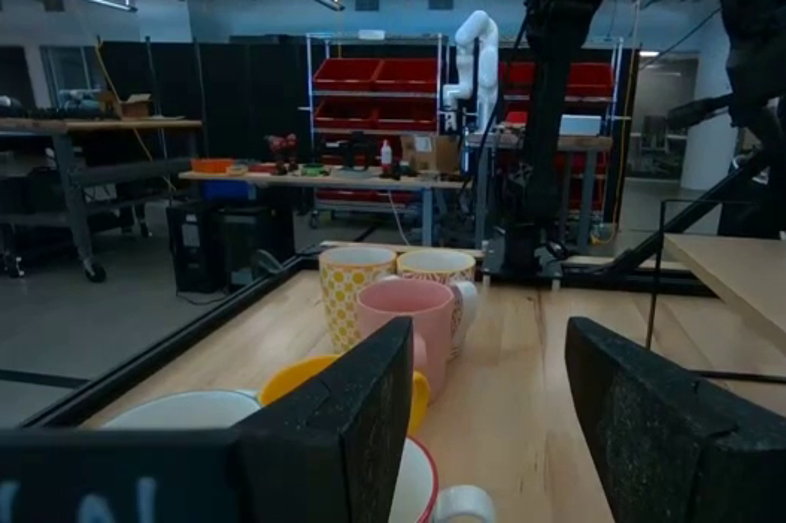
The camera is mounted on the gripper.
> What's the fingertip-to-target distance if the target is the yellow-rimmed mug located at <355, 264>?
43.1 cm, roughly.
> From the tips of the fingers, how far is it to the pink mug located at <415, 298>?
I'd put it at 37.0 cm.
